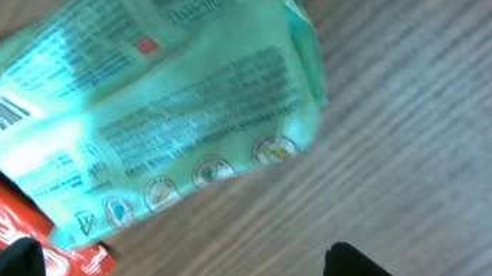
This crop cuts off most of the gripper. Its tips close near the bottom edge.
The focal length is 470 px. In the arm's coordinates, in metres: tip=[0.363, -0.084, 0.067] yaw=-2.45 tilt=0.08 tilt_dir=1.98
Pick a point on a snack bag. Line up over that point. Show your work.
Snack bag: at (150, 95)
Going straight down, the gripper lands at: (192, 146)
Error right in the image ≈ -0.012 m
Error up in the image ≈ 0.012 m
Image right, in the arm's axes = (cos(yaw), sin(yaw)) = (cos(-2.45), sin(-2.45)) = (-0.770, -0.638)
Image up, in the arm's axes = (-sin(yaw), cos(yaw)) = (0.638, -0.770)
Move = error right × image right + error up × image up = -0.012 × (-0.770, -0.638) + 0.012 × (0.638, -0.770) = (0.017, -0.002) m
New position = tip + move = (0.363, -0.084) + (0.017, -0.002) = (0.380, -0.086) m
Distance to move = √(0.017² + (-0.002)²) = 0.017 m
Lined up before the move (within 0.02 m)? 0.017 < 0.02, so yes
